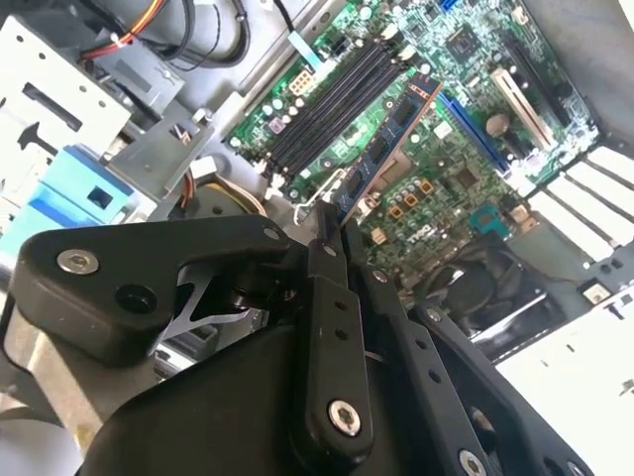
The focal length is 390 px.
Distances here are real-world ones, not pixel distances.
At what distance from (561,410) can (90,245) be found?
70.2cm

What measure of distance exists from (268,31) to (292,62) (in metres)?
0.032

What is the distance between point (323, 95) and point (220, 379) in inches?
11.58

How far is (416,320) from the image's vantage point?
110 millimetres

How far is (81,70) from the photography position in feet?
0.609

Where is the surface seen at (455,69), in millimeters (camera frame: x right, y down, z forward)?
(114, -138, 320)

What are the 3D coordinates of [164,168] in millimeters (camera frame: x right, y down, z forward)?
(-97, -44, 250)

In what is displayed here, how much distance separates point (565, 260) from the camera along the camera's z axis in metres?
0.305

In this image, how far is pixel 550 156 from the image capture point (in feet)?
1.179

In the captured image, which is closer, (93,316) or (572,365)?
(93,316)

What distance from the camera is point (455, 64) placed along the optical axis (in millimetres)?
319

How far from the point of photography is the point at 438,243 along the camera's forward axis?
0.406 metres

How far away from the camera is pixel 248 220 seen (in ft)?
0.363

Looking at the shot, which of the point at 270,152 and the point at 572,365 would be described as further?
the point at 572,365

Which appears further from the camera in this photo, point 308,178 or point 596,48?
point 308,178

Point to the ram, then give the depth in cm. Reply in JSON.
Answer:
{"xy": [391, 145], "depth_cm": 13.8}

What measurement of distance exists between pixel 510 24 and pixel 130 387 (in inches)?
14.06

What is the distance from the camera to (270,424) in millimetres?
64
